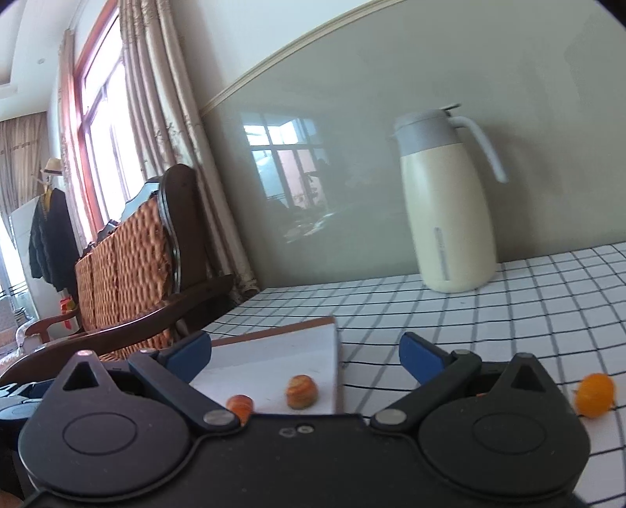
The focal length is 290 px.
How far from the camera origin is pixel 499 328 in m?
0.27

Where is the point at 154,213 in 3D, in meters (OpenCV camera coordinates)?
(-0.414, -0.144, 0.714)

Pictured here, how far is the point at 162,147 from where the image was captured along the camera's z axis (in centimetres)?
75.8

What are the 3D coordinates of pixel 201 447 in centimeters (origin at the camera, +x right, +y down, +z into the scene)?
(-2.1, 3.6, 4.7)

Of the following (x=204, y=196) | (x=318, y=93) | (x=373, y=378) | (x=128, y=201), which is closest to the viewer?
(x=373, y=378)

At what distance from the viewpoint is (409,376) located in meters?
0.27

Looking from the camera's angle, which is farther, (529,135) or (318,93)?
(318,93)

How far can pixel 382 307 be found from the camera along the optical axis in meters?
0.44

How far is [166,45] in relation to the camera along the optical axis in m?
0.65

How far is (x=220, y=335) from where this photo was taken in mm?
527

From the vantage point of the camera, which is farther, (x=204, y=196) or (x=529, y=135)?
(x=204, y=196)

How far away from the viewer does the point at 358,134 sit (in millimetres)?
536

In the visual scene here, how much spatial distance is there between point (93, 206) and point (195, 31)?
4.952 feet

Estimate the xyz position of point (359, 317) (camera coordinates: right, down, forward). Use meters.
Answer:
(0.080, 0.078, 0.433)

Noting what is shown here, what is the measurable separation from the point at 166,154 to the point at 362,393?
32.42 inches

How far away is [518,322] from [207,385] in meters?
0.40

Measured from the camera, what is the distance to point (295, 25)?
1.706ft

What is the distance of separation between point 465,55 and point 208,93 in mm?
696

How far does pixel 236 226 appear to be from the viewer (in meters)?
0.80

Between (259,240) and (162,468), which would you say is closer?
(162,468)

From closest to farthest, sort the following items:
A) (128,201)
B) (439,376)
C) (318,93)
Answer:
(439,376)
(318,93)
(128,201)

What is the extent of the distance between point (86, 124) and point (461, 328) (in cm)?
247.6

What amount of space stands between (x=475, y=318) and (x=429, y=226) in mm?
146
